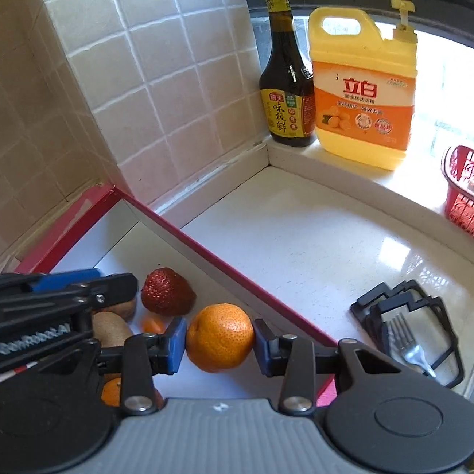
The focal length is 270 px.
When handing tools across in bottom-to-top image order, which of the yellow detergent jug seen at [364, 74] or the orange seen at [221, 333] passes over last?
the yellow detergent jug

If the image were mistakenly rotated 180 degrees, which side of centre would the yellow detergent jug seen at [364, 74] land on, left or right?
left

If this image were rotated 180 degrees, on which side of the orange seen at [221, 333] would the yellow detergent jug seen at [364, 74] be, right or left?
left

